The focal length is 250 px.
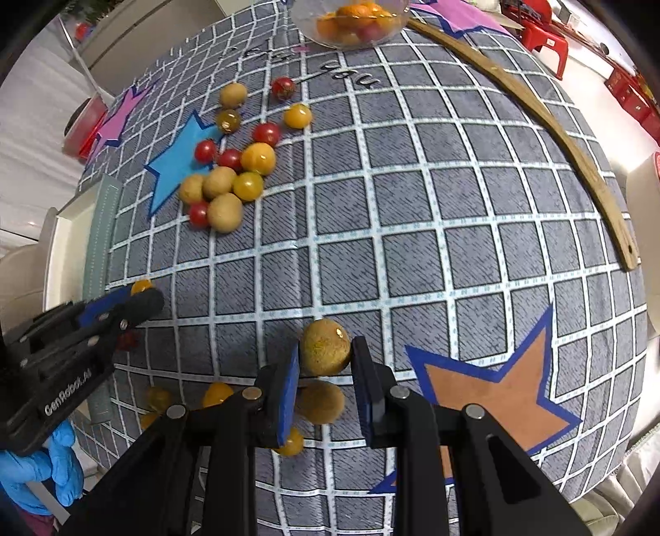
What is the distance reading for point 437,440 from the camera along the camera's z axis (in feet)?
0.170

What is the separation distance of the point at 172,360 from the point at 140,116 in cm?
37.1

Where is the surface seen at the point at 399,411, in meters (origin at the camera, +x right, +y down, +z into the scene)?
(0.023, 0.040, 0.069)

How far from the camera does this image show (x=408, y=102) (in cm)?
15.7

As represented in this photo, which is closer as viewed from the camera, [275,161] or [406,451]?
[406,451]

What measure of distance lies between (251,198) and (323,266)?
0.070 metres

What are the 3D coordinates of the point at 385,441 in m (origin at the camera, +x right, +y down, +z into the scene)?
(0.018, 0.048, 0.063)

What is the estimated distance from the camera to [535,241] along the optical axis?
4.88 inches

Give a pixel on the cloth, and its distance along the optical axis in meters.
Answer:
(412, 205), 0.147 meters

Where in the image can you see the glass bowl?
(351, 20)

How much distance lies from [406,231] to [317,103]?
0.134 metres

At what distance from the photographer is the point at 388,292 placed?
0.143m

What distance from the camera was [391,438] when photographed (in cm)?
6.3

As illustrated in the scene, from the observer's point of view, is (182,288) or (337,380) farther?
(182,288)

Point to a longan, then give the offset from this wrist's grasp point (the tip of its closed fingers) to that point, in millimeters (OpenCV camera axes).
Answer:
(324,346), offset (-1, -8, -22)

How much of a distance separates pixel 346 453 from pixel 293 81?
1.008 feet

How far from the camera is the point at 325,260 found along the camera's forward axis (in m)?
0.154

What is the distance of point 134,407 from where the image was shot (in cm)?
17.7

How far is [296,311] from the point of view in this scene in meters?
0.153

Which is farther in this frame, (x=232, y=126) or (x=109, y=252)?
(x=109, y=252)
